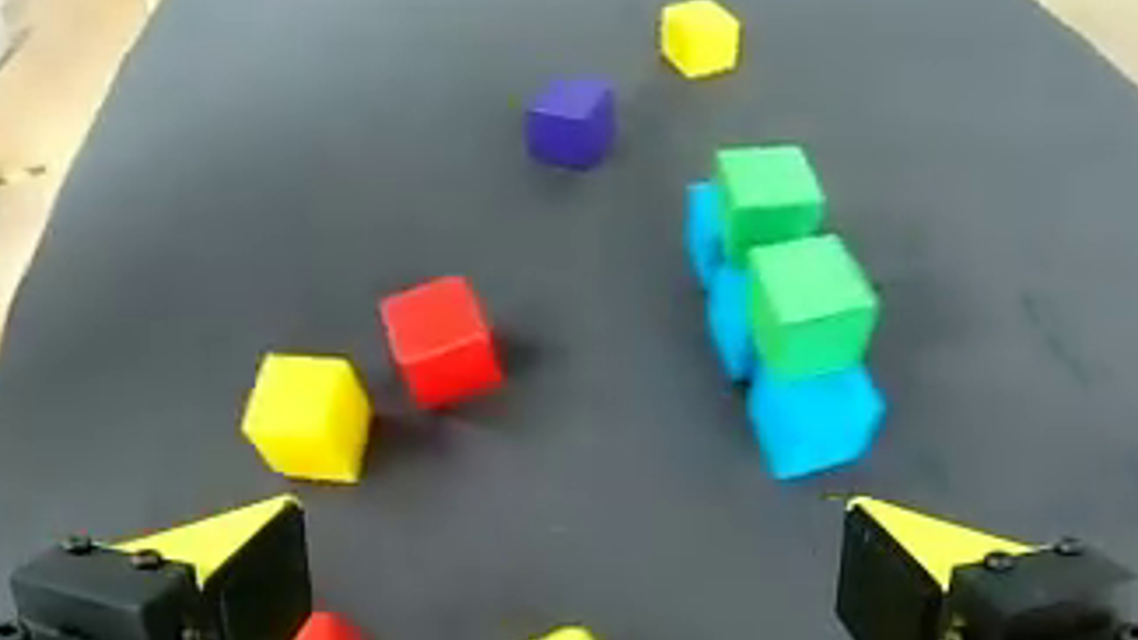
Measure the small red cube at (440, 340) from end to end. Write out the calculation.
True span ≈ 4.0 cm
Opposite edges: (423, 289), (459, 398)
Span in the image = √((459 − 423)² + (398 − 289)²) = 115 px
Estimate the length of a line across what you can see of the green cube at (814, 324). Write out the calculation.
True span ≈ 4.0 cm
Opposite edges: (809, 240), (817, 372)
Span in the image = √((817 − 809)² + (372 − 240)²) = 132 px
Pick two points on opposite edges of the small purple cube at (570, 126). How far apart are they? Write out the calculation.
True span ≈ 4.1 cm
Opposite edges: (570, 78), (570, 166)
Span in the image = 166 − 78 = 88 px
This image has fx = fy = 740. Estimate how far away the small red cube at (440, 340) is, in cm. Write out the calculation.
Depth = focal length × true span ÷ span in the image = 740 × 4.0 ÷ 115 = 25.7 cm
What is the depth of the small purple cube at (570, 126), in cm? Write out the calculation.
Depth = focal length × true span ÷ span in the image = 740 × 4.1 ÷ 88 = 34.5 cm
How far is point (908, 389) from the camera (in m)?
0.247
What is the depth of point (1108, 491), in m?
0.207
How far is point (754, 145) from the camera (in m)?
0.351
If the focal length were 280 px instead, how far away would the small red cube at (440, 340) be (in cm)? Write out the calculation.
Depth = focal length × true span ÷ span in the image = 280 × 4.0 ÷ 115 = 9.7 cm
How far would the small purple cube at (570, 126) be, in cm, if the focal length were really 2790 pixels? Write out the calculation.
Depth = focal length × true span ÷ span in the image = 2790 × 4.1 ÷ 88 = 130.0 cm
